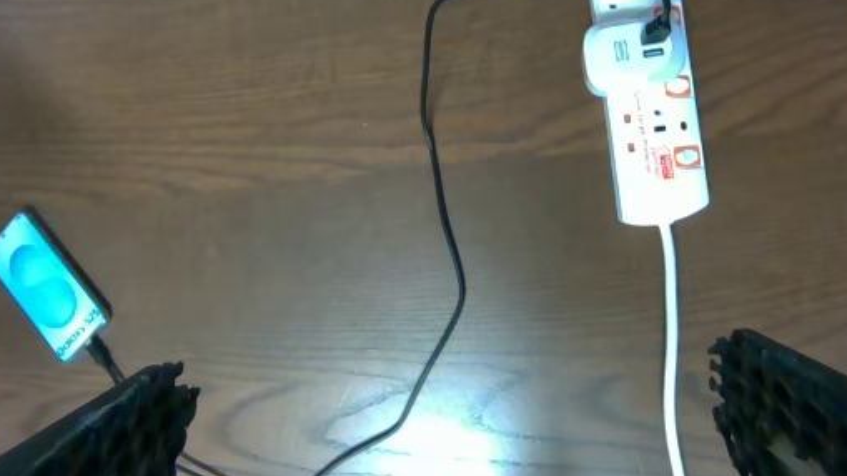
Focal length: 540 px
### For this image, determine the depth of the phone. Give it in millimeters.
521

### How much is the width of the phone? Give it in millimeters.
71

